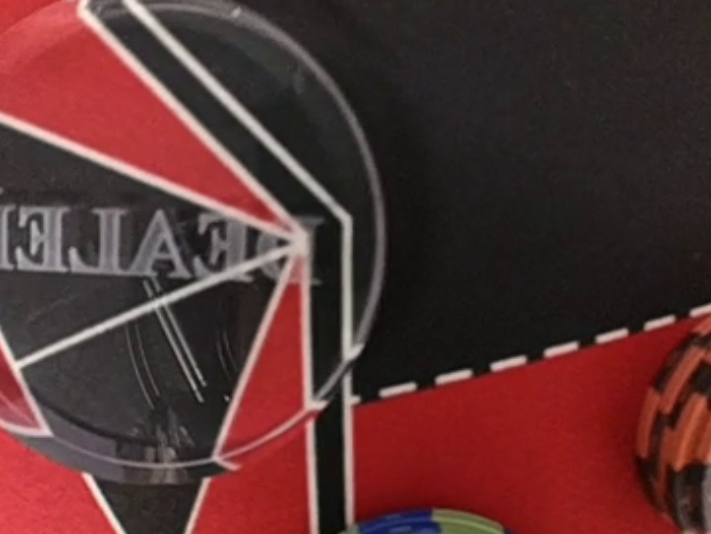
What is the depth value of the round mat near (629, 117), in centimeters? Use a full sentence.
The round mat near (629, 117) has a depth from the camera of 8.5 cm.
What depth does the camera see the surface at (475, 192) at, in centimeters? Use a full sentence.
The estimated depth of the surface at (475, 192) from the camera is 8.6 cm.
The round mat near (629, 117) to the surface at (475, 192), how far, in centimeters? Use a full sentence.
The round mat near (629, 117) and the surface at (475, 192) are 2.4 cm apart.
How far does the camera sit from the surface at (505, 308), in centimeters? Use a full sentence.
Along the camera's viewing axis, the surface at (505, 308) is 8.8 cm out.
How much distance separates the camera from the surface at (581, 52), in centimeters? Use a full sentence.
Seen from the camera, the surface at (581, 52) lies at a depth of 8.3 cm.
